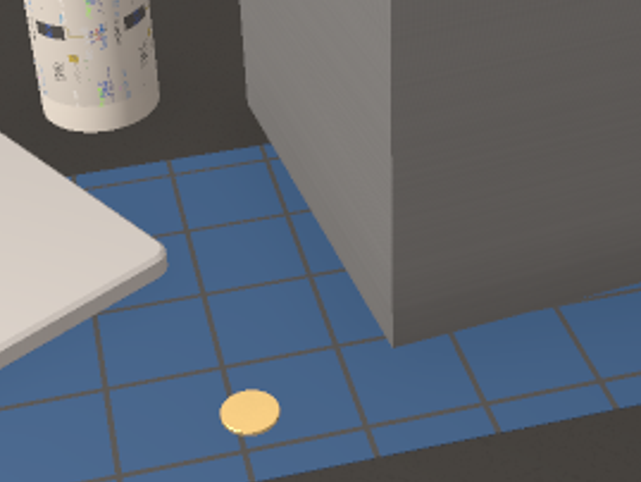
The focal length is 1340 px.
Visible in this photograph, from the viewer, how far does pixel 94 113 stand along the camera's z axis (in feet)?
2.185

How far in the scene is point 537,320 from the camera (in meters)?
0.547

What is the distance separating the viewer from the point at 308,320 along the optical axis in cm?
55.2

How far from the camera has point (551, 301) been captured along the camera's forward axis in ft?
1.814

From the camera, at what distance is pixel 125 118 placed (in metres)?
0.673

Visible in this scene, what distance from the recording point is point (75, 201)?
604 millimetres

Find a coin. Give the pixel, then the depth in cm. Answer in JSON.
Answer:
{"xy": [249, 413], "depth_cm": 50.8}

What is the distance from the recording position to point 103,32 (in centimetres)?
64.1
